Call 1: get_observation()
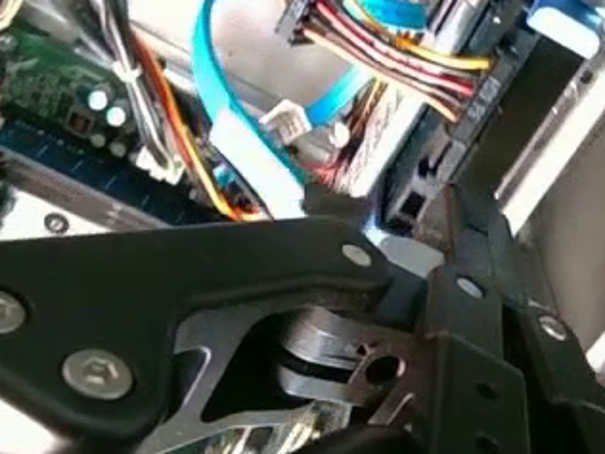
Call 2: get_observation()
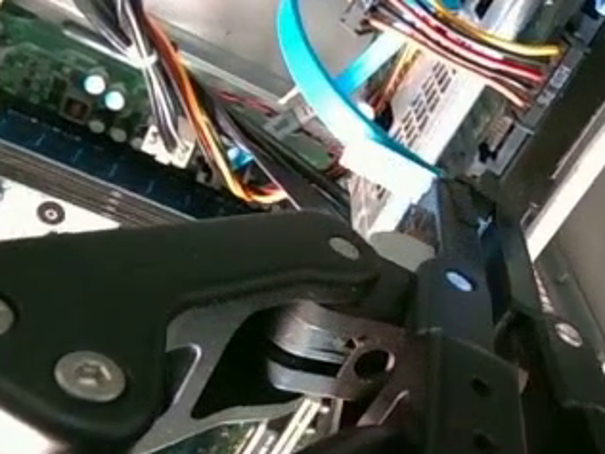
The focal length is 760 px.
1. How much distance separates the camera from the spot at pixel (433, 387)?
3.4 inches.
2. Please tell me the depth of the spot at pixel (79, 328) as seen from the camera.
3.1 inches.
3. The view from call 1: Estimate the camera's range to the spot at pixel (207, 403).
4.1 inches.
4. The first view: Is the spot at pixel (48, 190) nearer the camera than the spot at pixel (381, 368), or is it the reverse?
The spot at pixel (381, 368).
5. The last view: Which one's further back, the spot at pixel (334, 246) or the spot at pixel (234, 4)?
The spot at pixel (234, 4).
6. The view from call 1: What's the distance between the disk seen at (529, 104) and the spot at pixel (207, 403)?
4.8 inches.
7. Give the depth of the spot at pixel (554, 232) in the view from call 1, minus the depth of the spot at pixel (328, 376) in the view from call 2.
8.5 inches.
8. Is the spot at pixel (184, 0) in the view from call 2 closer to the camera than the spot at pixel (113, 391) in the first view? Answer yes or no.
No.
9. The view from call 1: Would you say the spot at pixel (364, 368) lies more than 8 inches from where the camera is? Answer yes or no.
No.
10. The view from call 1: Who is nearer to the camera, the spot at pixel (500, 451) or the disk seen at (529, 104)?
The spot at pixel (500, 451).
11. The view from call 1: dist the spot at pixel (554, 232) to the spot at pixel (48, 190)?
9.0 inches.
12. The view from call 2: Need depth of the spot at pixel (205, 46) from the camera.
13.6 inches.
